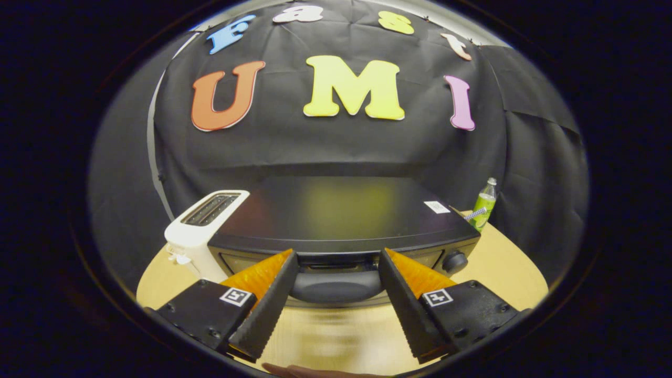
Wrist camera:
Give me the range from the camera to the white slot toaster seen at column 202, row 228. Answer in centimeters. 19.0
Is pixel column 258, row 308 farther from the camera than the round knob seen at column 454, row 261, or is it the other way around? round knob seen at column 454, row 261
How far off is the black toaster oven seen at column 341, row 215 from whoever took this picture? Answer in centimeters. 19.9
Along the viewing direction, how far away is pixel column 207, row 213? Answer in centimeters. 23.6
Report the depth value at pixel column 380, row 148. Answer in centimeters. 51.7
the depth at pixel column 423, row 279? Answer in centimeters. 8.9
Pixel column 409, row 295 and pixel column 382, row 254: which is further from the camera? pixel column 382, row 254
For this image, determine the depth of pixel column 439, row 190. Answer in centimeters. 61.5
